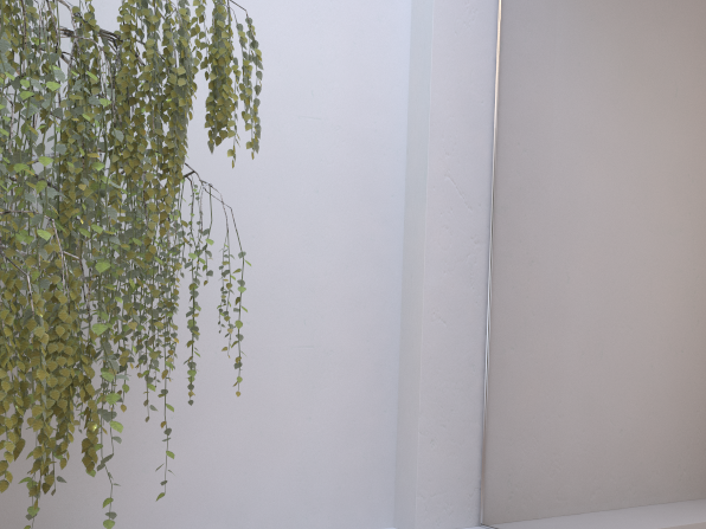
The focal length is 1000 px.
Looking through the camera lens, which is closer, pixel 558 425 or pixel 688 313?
pixel 688 313

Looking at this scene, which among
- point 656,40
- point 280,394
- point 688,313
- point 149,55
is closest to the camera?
point 149,55

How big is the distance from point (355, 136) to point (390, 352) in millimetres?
868

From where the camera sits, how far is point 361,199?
168 inches

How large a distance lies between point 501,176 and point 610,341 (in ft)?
3.35

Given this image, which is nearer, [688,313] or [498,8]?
[688,313]

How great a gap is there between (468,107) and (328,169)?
603mm

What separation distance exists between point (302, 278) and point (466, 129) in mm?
873

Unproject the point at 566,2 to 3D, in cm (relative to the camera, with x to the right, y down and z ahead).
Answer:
(76, -101, 389)

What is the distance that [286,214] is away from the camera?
13.6ft

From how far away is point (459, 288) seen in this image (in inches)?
165

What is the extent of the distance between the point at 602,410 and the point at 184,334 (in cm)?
151

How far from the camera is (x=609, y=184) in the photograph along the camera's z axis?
3.55 m

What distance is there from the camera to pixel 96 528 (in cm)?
382

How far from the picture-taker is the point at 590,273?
11.8ft

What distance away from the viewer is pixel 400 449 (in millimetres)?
4227

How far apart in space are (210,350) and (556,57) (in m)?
1.66

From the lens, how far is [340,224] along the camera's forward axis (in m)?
4.22

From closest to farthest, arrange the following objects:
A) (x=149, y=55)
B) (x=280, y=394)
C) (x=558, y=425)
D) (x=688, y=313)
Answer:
(x=149, y=55) → (x=688, y=313) → (x=558, y=425) → (x=280, y=394)

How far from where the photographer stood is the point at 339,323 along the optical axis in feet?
13.8

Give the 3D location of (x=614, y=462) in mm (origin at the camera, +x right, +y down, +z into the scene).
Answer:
(869, 684, 3397)

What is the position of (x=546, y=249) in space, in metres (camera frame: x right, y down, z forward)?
(0.70, -0.07, 3.89)

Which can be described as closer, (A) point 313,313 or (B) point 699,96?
(B) point 699,96
